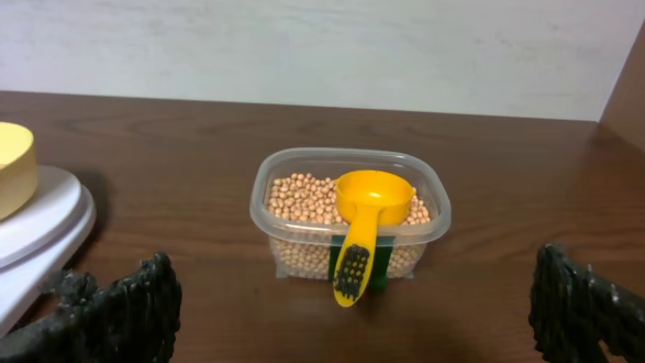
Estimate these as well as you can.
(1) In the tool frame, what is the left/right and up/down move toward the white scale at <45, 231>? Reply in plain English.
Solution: To center the white scale at <45, 231> on the tool axis, the gripper moves 0.237 meters to the left and 0.092 meters down.
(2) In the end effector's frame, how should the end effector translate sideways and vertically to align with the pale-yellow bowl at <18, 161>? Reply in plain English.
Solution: It's 0.252 meters to the left and 0.039 meters down in the gripper's frame.
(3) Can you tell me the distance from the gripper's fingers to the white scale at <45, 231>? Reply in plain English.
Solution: Looks like 0.298 meters.
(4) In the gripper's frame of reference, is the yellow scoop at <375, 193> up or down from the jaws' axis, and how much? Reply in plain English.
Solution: The gripper's vertical error to the yellow scoop at <375, 193>, expressed in its own frame, is 0.081 meters down.
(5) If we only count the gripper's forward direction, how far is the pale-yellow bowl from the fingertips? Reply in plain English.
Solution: It's 0.171 meters.
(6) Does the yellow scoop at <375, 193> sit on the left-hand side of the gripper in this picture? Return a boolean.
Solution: False
